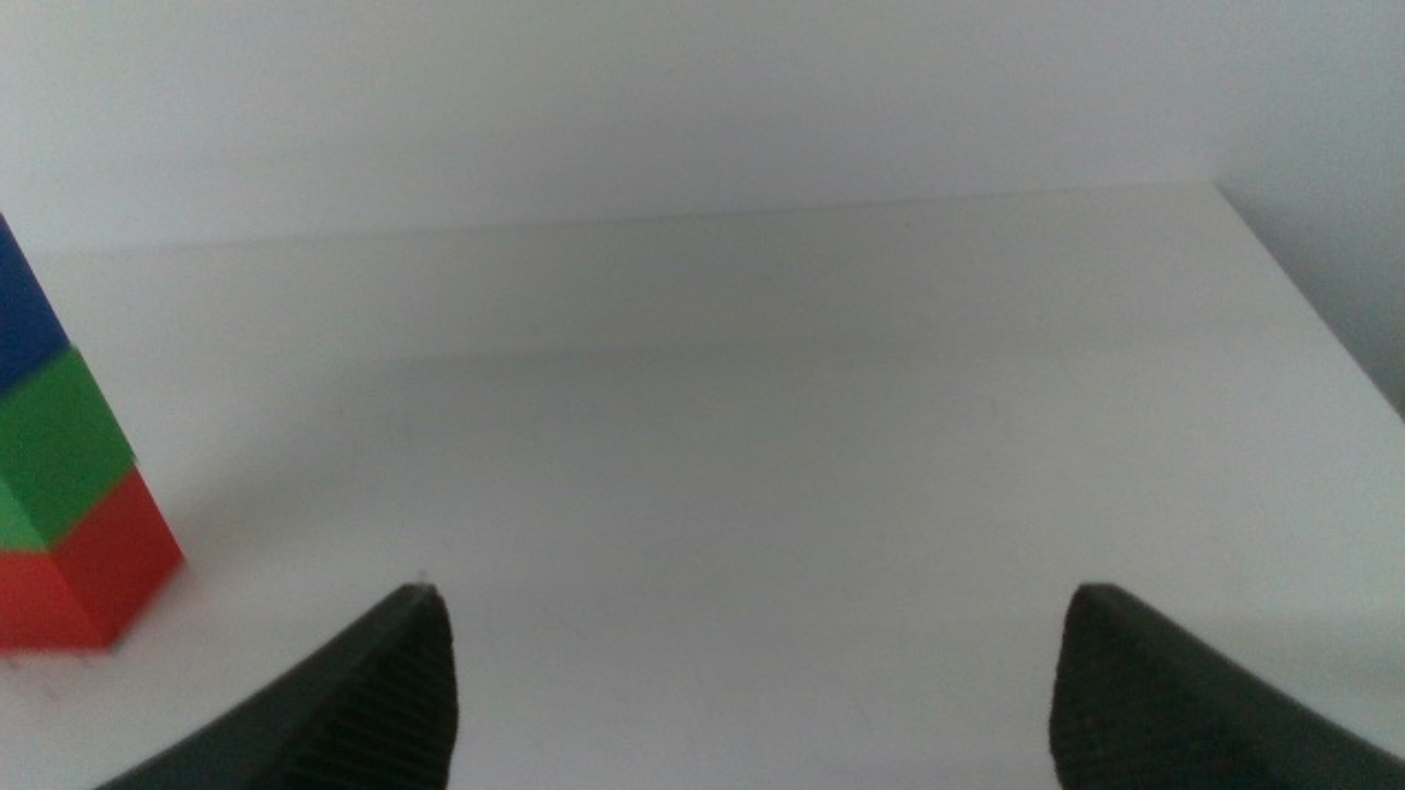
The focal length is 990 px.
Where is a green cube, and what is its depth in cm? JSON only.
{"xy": [66, 450], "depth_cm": 34.2}
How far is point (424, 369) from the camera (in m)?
0.48
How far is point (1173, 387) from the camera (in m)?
0.42
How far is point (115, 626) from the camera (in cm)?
35.4
